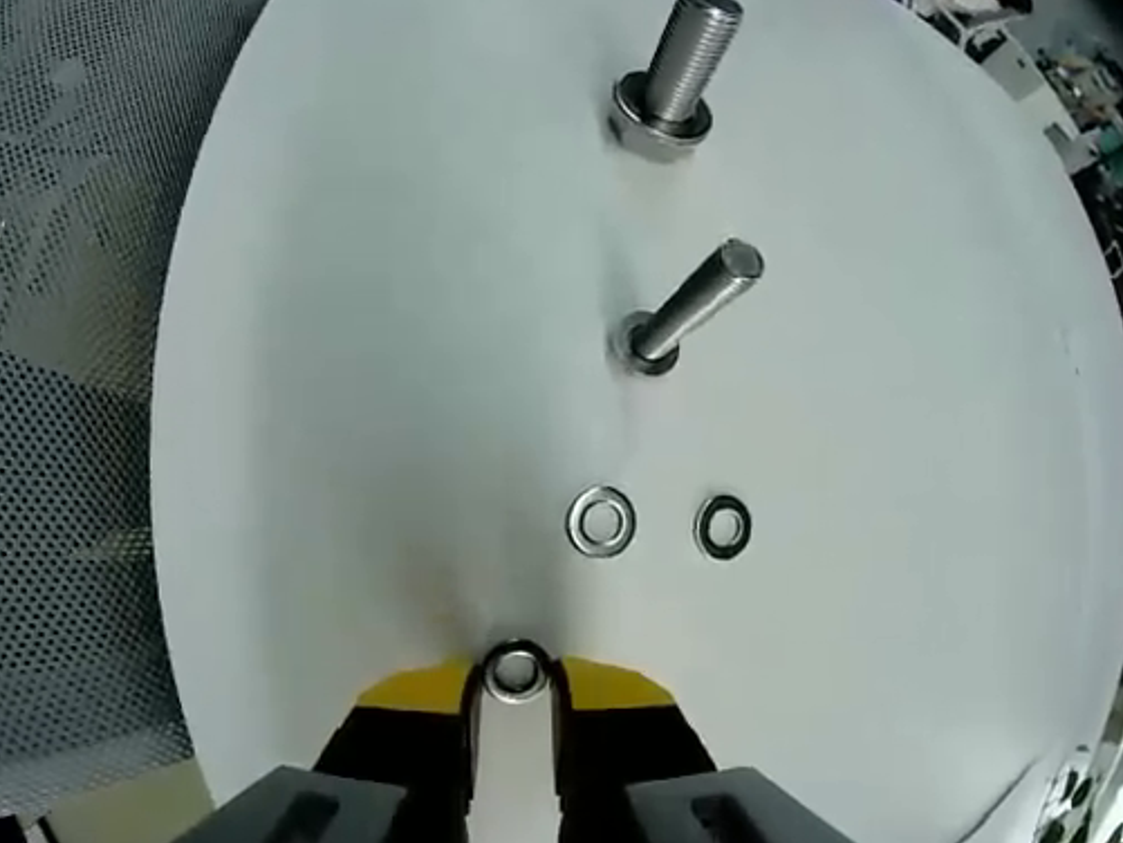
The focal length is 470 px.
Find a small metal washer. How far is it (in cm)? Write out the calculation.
Pixel: (601, 496)
Endpoints: (565, 522), (635, 522)
Span in the image = 635 - 565 = 70 px
Physical span ≈ 2.0 cm
Distance from the camera = focal length · physical span / span in the image = 470 · 2.0 / 70 = 13.4 cm
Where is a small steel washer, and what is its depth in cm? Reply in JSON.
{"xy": [725, 503], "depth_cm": 12.9}
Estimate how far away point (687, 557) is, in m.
0.129
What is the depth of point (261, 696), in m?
0.121
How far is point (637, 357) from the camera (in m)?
0.124
